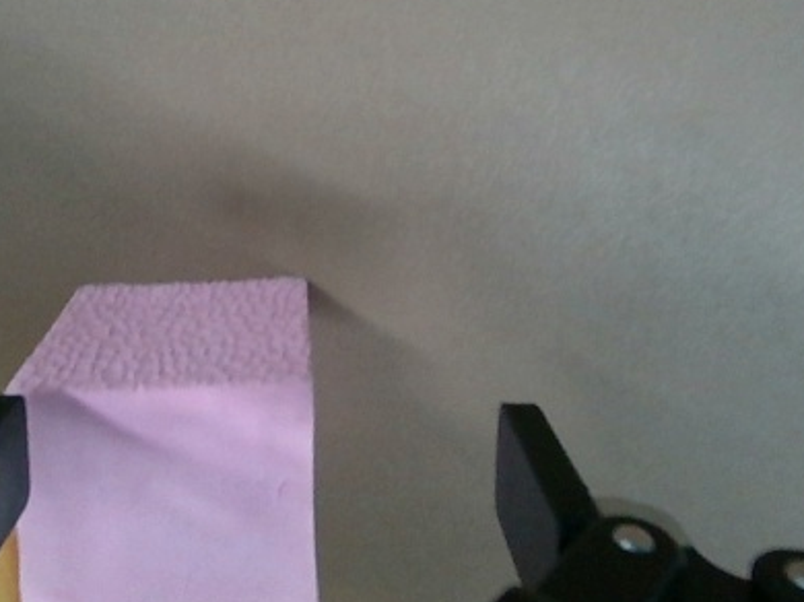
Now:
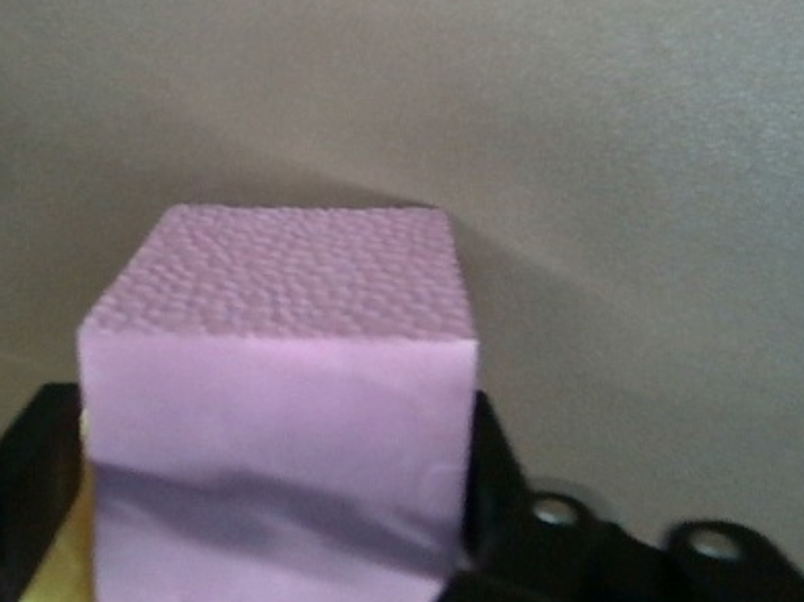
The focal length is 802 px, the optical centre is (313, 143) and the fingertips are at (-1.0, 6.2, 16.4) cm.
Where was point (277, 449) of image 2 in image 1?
[160, 475]
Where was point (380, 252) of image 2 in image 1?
[249, 316]
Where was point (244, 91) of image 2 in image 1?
[135, 177]
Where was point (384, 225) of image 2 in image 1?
[255, 294]
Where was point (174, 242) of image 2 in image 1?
[81, 317]
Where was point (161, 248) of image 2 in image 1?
[71, 323]
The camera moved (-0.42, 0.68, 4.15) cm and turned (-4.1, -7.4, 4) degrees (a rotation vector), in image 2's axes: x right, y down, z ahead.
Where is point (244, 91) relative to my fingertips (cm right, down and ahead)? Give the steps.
In image 1: (135, 177)
Lens distortion: small
With the camera's turn undone = (135, 177) rotated by (4.1, 7.4, -4) degrees = (242, 128)
Shift in y = 128 − 91 = 37 px
Pixels from centre = 128 − 143 = -15 px
Depth = (focal length × move down − pixels from centre × move ahead) ÷ shift = (802 × 0.68 − (-15) × 4.15) ÷ 37 = (545.36 − (-62.25)) ÷ 37 = 607.61 ÷ 37 = 16.4 cm
Right of the camera = (x − centre x) × depth ÷ focal length = (244 − 313) × 16.4 ÷ 802 = -1.4 cm
Down from the camera = (y − centre y) × depth ÷ focal length = (91 − 143) × 16.4 ÷ 802 = -1.1 cm
Offset = (right, down, depth) − fingertips = (-1.4, -1.1, 16.4) − (-1.0, 6.2, 16.4) = (-0.4, -7.3, 0.0) cm
Between the fingers? no
